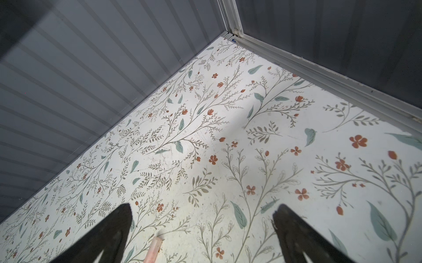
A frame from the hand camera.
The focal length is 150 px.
> how far left right up down to get on the cap at (153, 249)
Report lengths in centimetres. Just the number. Count right and up as positive.
-7.5, -17.2
> how far in front of the tool tip is the cap at (153, 249), along the approach
Report lengths in centimetres. Just the number.
6.4
